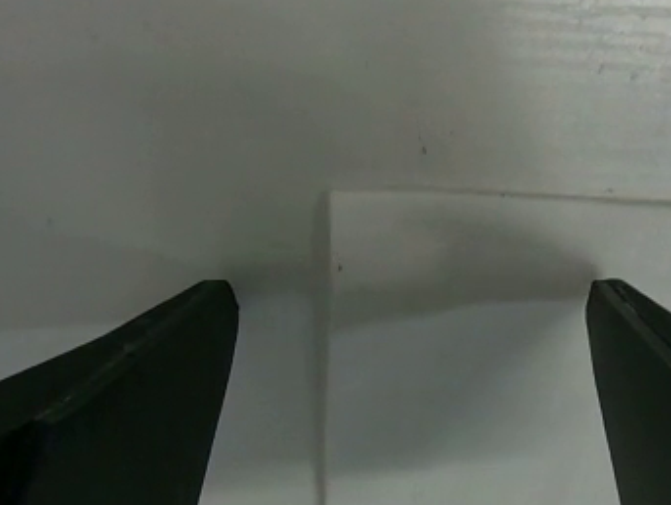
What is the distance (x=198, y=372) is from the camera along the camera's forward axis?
0.135m

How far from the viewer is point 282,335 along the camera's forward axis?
0.513ft

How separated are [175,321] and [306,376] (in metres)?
0.043

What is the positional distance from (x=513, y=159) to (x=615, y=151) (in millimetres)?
20

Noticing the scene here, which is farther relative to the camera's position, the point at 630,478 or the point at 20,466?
the point at 630,478

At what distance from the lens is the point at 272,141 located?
0.140 m

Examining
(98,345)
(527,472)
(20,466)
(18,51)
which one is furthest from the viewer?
(527,472)

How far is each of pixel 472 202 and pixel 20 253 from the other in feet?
0.277

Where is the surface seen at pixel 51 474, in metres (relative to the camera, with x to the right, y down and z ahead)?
(-0.030, 0.024, 0.088)

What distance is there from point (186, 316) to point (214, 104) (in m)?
0.037

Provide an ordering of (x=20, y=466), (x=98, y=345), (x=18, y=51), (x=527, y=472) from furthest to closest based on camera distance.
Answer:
1. (x=527, y=472)
2. (x=18, y=51)
3. (x=98, y=345)
4. (x=20, y=466)

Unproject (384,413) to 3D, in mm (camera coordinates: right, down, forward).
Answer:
(11, 34, 164)

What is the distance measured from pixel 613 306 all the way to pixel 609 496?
69 mm

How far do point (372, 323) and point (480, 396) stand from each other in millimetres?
29

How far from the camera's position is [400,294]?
152mm

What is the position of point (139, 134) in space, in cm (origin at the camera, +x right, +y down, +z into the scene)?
(-3.4, -2.1, 14.0)

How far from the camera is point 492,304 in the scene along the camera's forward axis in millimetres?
153

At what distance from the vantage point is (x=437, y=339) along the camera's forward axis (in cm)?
15.6

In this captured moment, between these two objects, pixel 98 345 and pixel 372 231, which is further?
pixel 372 231

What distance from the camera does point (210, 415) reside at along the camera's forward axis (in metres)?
0.143

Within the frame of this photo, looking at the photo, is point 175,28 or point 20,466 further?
point 175,28

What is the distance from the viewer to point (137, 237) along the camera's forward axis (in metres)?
0.148

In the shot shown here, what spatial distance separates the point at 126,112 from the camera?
13.8 cm
